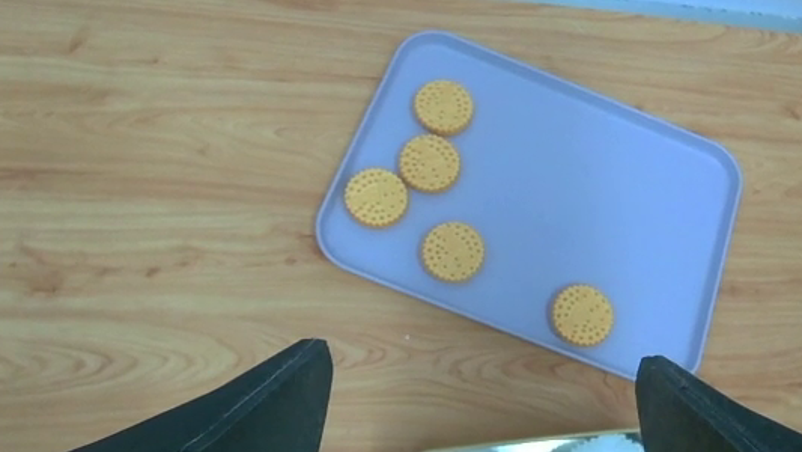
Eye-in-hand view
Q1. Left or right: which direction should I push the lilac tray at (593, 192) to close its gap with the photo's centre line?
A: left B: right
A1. A: left

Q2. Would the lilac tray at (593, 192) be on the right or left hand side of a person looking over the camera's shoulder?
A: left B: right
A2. B: right

